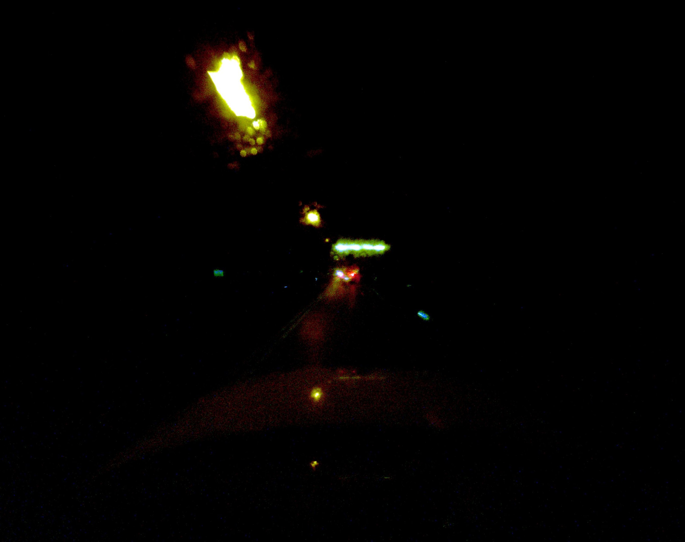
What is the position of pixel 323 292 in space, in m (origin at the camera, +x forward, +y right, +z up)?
(18.52, -1.72, -1.63)

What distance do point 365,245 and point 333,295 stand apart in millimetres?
8595

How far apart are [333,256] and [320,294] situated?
2157 centimetres

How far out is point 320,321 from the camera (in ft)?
26.4

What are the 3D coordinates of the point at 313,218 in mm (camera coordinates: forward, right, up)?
(16458, -2188, 3228)

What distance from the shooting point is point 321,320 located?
802 centimetres

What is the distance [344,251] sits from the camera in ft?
125

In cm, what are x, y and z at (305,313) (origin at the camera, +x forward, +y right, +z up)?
(936, -152, -158)

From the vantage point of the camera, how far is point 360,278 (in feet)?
125

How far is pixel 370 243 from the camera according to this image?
125 feet

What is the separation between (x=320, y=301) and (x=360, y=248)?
2547 centimetres

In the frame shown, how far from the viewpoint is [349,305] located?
37865mm

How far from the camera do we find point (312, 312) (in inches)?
385

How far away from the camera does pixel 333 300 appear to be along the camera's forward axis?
1495 inches

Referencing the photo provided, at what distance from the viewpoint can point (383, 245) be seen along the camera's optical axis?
1496 inches
